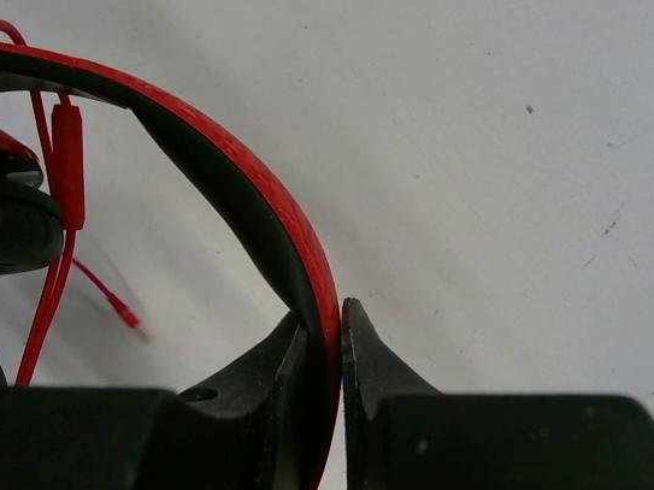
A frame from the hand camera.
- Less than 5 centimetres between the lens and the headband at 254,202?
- No
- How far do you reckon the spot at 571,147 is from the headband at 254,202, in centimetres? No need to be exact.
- Around 34 centimetres
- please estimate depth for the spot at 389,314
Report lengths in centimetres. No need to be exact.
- Around 32 centimetres
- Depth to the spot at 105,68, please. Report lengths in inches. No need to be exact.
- Around 5 inches
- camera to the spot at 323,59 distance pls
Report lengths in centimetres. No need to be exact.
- Around 35 centimetres
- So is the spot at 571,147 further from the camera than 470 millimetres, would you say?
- No
